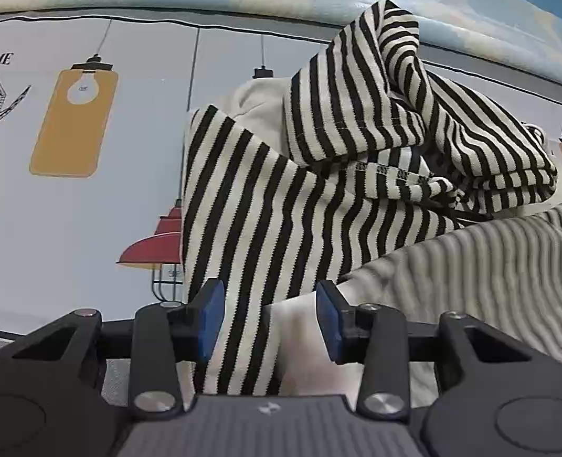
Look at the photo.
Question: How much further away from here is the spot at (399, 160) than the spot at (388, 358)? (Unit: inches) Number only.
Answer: 7.7

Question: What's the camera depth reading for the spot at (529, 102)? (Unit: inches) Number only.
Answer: 18.1

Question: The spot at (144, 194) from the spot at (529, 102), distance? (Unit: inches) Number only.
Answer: 20.2

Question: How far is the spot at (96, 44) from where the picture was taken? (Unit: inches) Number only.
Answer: 12.6

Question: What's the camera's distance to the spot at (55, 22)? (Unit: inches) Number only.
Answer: 12.6

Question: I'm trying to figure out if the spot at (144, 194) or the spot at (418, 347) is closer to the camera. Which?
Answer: spot at (418, 347)

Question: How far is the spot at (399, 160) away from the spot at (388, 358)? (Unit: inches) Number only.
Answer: 8.7

